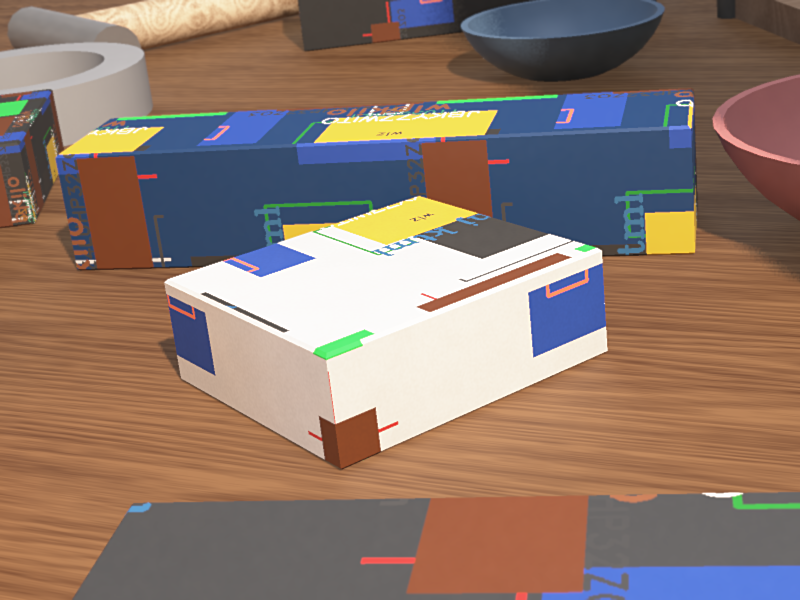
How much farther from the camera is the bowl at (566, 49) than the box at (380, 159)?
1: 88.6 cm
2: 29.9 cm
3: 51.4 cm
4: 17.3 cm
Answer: 4
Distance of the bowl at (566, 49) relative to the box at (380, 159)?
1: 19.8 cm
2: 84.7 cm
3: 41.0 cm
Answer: 1
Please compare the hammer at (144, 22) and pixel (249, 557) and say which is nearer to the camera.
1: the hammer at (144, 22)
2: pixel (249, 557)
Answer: 2
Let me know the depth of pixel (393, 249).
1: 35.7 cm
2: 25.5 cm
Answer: 1
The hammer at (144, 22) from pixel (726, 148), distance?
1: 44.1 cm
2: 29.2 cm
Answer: 1
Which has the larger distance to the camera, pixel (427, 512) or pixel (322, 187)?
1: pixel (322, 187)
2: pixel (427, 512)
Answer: 1
